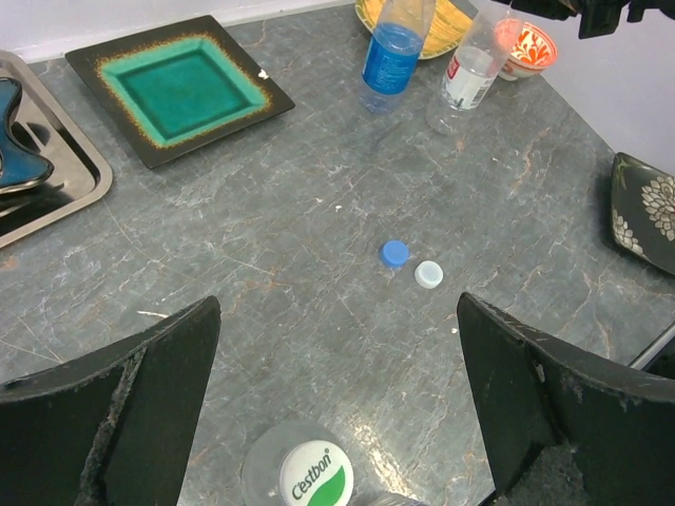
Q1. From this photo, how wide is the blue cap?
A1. Around 35 millimetres

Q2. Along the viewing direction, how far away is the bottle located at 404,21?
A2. Around 484 millimetres

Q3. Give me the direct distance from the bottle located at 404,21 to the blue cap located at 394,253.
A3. Around 275 millimetres

